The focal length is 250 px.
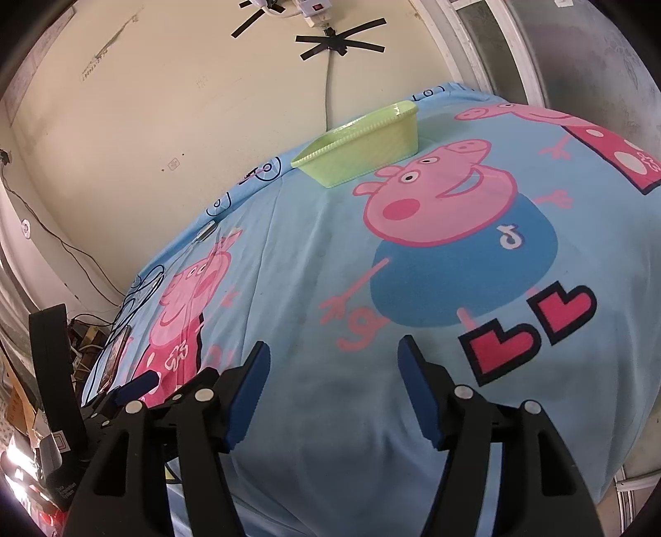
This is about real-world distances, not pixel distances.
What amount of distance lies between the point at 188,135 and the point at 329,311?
61.2 cm

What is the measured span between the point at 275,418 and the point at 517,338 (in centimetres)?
13.2

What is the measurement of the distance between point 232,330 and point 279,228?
147 mm

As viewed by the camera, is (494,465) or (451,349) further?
(451,349)

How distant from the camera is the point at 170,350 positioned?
24.1cm

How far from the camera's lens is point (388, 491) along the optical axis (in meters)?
0.078

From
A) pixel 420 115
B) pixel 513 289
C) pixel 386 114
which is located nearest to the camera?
pixel 513 289

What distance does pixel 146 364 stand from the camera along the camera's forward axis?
0.834 ft

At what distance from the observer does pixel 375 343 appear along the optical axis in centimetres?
13.1

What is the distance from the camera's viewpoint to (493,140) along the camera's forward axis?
199 mm

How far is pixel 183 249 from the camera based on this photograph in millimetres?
602

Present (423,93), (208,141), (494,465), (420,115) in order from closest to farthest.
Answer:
(494,465) → (420,115) → (423,93) → (208,141)

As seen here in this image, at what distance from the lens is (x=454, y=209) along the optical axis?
16.3cm

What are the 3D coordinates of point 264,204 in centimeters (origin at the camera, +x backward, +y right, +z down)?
(-43.3, -12.2, -14.0)

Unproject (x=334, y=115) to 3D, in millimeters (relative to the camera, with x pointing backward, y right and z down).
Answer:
(-505, 5, -392)

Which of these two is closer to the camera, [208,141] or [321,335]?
[321,335]

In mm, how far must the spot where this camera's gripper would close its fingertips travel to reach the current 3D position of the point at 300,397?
33

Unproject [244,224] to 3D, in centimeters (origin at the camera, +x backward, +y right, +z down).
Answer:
(-41.4, -15.1, -9.9)

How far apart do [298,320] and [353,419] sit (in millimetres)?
79

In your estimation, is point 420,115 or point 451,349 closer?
point 451,349

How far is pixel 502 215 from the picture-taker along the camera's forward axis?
137 mm

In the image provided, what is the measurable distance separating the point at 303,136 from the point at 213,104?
24.4cm

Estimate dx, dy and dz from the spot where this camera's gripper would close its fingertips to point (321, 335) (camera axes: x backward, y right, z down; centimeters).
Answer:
(-2.3, -0.7, -0.4)

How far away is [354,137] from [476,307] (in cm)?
21.3

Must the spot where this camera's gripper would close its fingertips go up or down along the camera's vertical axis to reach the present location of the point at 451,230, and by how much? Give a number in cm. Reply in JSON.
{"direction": "up", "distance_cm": 7.1}

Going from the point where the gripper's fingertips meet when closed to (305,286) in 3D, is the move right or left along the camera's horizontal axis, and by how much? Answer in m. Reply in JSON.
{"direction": "left", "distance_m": 0.021}

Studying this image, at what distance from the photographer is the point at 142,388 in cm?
17.5
